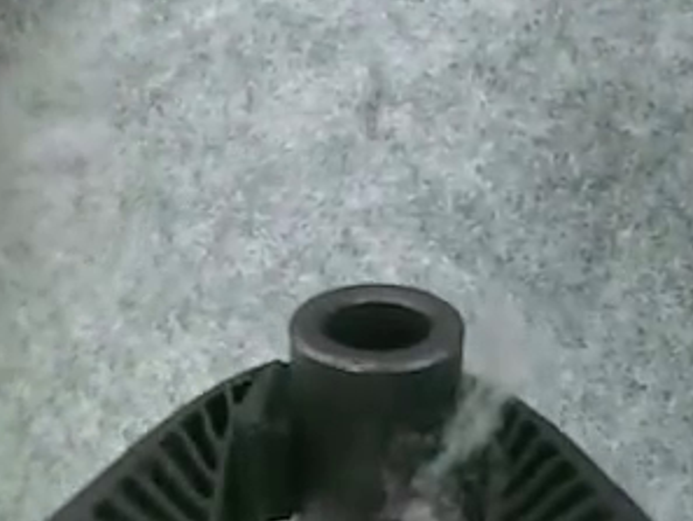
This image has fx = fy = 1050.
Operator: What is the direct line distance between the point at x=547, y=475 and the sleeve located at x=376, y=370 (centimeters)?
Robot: Close to 2.1 cm.
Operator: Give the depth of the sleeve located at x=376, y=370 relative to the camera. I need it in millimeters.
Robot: 112 mm, roughly.
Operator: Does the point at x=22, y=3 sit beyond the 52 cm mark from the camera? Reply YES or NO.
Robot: NO
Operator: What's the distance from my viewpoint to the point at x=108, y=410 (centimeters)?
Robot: It's about 23.8 cm away.
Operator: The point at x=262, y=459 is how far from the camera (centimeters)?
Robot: 11.8 cm.
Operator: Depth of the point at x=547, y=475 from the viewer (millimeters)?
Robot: The camera is 109 mm from the point at x=547, y=475.
